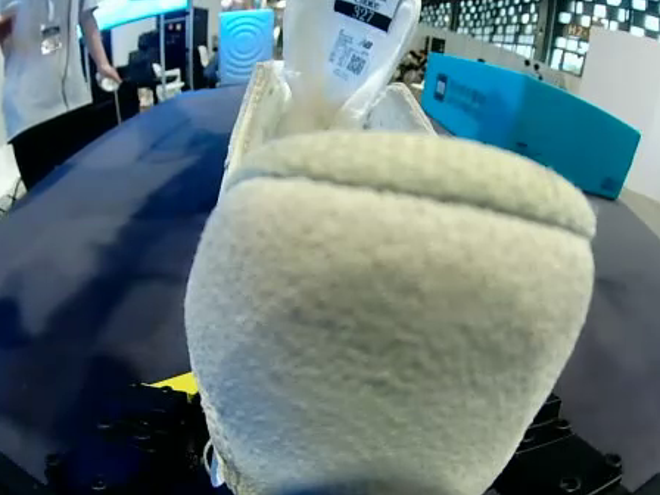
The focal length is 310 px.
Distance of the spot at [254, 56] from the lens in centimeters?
260.0
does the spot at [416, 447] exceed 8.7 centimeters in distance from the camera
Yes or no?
no
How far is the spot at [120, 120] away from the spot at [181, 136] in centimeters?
305.0
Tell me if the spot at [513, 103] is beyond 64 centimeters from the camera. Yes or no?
no
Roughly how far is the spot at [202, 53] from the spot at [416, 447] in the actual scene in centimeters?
499.1
